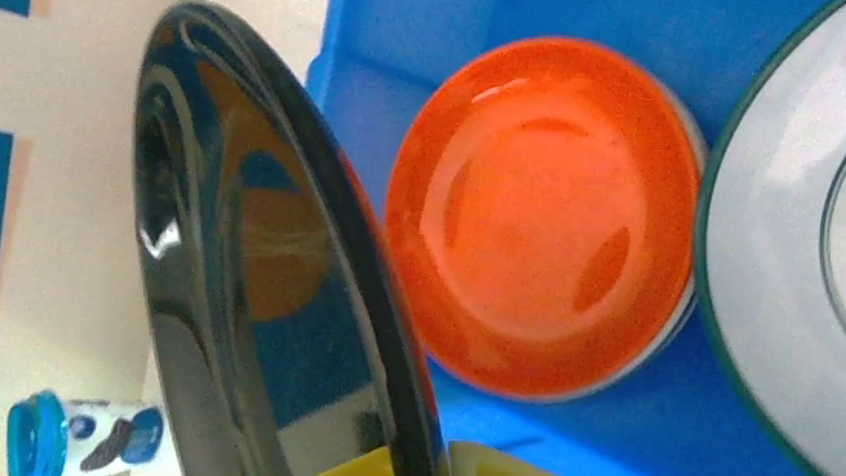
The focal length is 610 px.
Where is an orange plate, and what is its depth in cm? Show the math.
Location: (549, 222)
Opposite edges: (525, 399), (555, 39)
Size in the image = sqrt((555 - 525)^2 + (399 - 39)^2) = 361 px
Real size: about 14.9 cm
Distance from the camera = focal length * real size / size in the image = 610 * 14.9 / 361 = 25.2 cm
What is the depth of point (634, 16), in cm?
26.8
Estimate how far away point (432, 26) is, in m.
0.299
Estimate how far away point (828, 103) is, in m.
0.193
